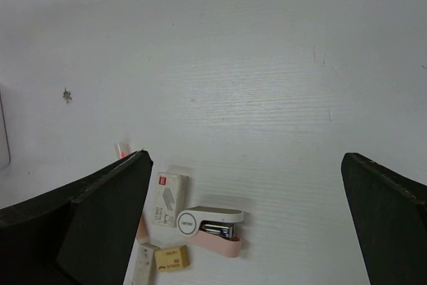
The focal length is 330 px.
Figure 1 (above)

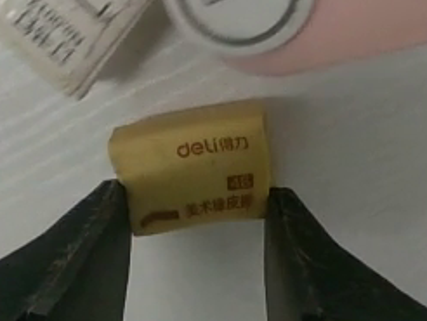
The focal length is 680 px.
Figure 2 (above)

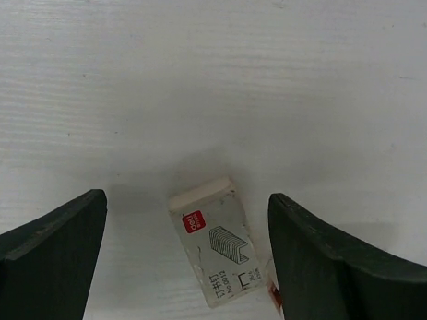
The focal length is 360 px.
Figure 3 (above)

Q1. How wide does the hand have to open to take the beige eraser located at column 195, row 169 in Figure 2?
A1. Somewhere near 1.3 inches.

